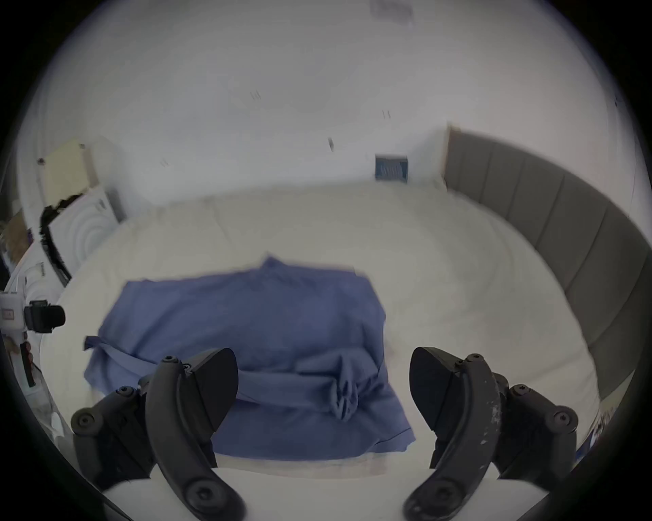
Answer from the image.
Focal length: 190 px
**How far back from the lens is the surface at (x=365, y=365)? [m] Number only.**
0.223

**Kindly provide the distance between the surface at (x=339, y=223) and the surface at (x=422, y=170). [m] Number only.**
0.712

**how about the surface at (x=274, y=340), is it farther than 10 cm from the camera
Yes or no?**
Yes

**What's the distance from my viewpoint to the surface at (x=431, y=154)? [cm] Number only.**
83.1

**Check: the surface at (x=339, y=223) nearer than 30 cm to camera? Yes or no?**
No

